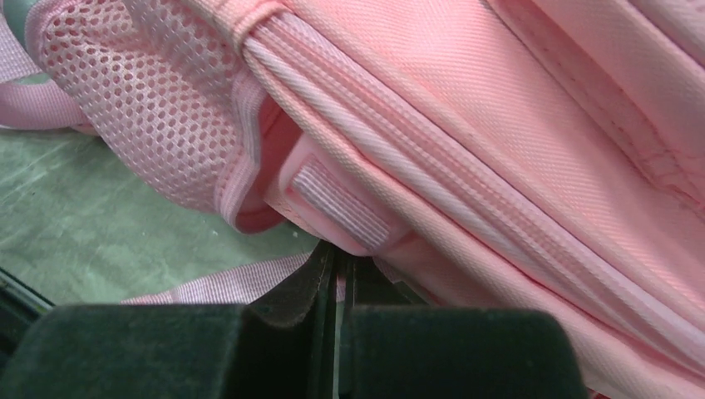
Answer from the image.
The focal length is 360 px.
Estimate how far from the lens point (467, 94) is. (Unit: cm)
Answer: 7.5 centimetres
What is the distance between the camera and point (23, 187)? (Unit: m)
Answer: 0.178 metres
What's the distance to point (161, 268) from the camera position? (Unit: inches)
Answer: 6.5 inches
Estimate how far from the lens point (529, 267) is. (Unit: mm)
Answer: 74 millimetres
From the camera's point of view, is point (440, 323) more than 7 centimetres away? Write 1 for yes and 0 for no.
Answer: 0
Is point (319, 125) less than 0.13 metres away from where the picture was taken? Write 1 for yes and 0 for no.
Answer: 1
